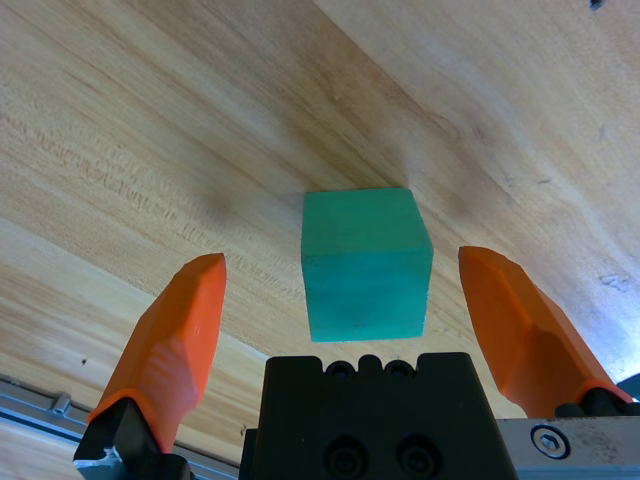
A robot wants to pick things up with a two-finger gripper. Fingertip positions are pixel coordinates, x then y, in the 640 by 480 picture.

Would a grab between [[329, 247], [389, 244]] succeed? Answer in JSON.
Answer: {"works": false, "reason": "too_narrow"}

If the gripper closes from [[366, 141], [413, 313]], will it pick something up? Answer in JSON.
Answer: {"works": true}

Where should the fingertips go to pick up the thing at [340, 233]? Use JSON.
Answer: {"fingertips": [[278, 251], [441, 240]]}

